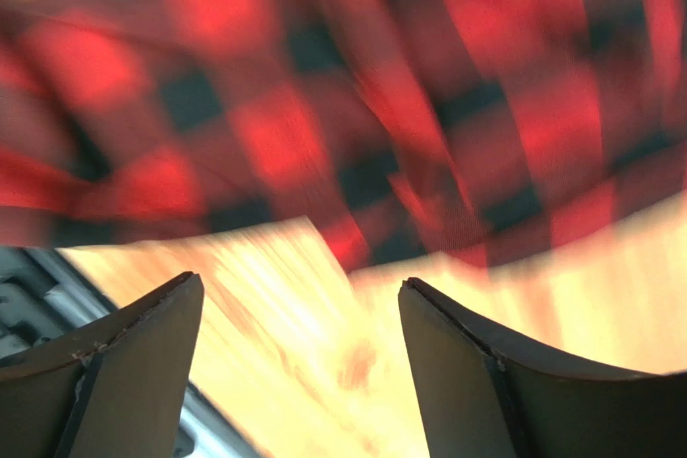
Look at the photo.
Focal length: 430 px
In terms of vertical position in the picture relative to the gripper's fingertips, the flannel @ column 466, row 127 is further up.
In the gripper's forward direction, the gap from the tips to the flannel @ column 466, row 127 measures 12 cm.
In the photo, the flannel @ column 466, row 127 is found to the right of the gripper.
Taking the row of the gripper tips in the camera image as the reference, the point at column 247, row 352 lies below it.
